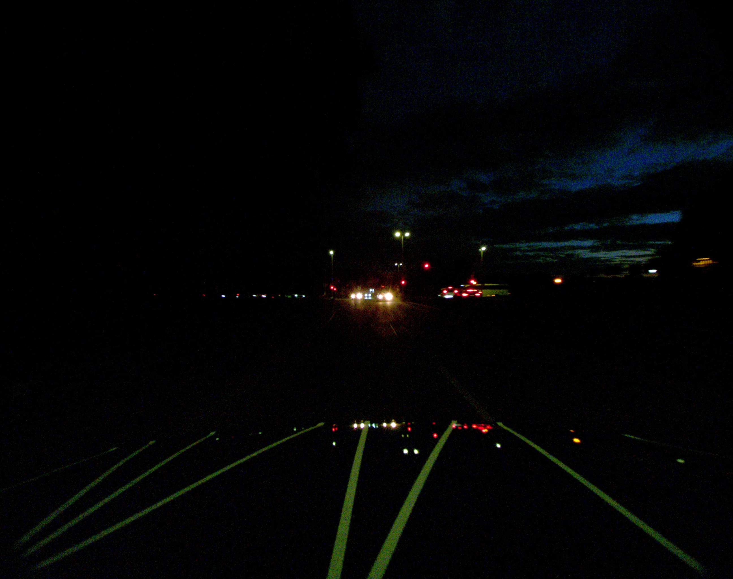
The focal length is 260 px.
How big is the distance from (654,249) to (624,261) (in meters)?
43.4

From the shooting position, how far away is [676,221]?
3107 cm

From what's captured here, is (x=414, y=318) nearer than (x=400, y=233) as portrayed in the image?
Yes

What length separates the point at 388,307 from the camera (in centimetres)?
2185

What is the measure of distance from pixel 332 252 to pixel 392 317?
50103mm

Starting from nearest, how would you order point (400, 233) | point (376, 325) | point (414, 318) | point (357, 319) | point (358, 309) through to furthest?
point (376, 325)
point (414, 318)
point (357, 319)
point (358, 309)
point (400, 233)

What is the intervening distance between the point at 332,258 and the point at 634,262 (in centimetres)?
7486

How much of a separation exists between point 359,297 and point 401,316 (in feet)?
100

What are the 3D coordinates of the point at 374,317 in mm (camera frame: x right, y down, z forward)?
(392, 1487, 15074)

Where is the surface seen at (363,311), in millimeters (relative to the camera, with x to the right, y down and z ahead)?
(-297, 1444, 18919)

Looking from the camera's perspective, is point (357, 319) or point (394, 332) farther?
point (357, 319)

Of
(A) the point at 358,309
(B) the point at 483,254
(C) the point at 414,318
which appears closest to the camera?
(C) the point at 414,318

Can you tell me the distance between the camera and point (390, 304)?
24327 millimetres

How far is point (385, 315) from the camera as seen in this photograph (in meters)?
15.4

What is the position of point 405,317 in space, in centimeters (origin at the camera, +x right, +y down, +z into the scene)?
(199, 137, 1387)

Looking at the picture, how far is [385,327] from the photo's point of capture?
10912 mm

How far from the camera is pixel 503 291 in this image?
63.6 m

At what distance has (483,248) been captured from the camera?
58.5 meters

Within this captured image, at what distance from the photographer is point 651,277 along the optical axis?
3728 centimetres

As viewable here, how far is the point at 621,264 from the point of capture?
67.7 m

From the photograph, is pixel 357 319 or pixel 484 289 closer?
pixel 357 319

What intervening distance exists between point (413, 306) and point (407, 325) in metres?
10.7

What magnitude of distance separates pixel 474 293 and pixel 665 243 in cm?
2741
